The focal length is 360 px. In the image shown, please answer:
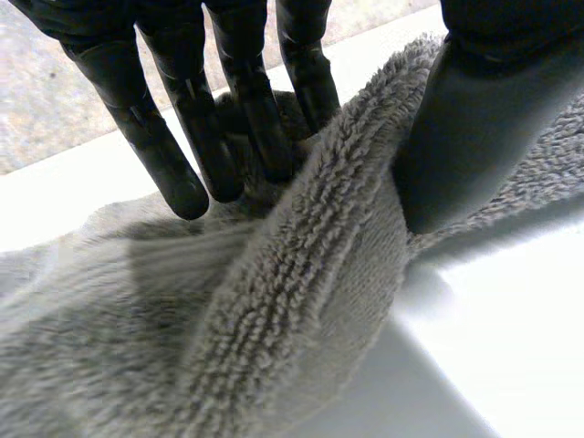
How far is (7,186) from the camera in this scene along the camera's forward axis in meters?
0.46

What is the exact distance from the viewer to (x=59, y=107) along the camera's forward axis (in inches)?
20.23

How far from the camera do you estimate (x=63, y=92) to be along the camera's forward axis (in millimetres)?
509

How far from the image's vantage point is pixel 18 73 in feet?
1.58

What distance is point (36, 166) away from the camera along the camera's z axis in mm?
503

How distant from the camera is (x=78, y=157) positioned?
48.9 centimetres

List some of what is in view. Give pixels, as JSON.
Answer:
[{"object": "towel", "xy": [301, 301]}]

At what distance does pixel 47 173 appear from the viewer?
47.1cm

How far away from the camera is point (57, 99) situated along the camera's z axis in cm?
51.0

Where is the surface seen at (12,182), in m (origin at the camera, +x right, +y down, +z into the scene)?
(-0.372, -0.052, 0.470)
